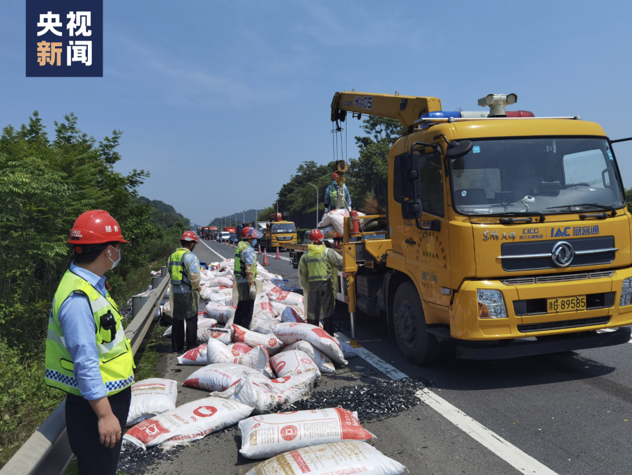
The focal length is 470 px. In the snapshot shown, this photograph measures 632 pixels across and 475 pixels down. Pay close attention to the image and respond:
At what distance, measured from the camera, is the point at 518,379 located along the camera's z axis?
200 inches

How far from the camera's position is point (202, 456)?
3.63m

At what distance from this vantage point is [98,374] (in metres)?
2.19

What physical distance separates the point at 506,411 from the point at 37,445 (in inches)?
145

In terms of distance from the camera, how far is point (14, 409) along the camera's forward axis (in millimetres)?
4605

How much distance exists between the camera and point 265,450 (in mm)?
3463

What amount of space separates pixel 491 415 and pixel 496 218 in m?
1.88

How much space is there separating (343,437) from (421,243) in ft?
8.66

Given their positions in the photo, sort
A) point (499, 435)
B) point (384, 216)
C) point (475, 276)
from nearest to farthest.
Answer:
point (499, 435) < point (475, 276) < point (384, 216)

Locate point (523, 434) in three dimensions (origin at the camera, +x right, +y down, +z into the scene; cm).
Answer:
(166, 158, 374)

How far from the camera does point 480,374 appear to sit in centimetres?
532

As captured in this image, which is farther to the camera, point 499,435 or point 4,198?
point 4,198

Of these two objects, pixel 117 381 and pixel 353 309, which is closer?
pixel 117 381

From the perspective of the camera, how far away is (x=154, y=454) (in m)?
3.62

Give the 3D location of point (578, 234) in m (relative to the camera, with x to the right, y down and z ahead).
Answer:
(2.65, -0.03, 4.74)

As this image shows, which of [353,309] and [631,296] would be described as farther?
[353,309]

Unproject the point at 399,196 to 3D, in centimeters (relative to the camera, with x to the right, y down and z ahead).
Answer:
(110, -54, 614)

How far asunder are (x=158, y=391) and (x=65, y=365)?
2.29 meters

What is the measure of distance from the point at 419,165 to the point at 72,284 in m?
3.82

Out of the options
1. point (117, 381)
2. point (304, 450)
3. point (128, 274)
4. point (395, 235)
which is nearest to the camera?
point (117, 381)

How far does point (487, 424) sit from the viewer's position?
3959mm

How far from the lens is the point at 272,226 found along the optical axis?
3412 cm

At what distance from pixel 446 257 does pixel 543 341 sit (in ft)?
4.31
